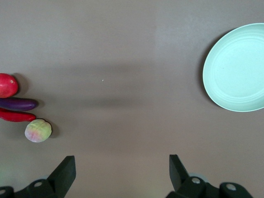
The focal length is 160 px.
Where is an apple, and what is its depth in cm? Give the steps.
Position in the image: (7, 84)
Edges: (9, 74), (9, 97)
Size in the image = 97 - 74 = 23 px
Physical size: about 6.9 cm
Distance from the camera = focal length * physical size / size in the image = 160 * 6.9 / 23 = 48.0 cm
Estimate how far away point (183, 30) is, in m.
0.422
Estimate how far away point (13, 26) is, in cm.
48.1
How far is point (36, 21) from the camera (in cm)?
46.7
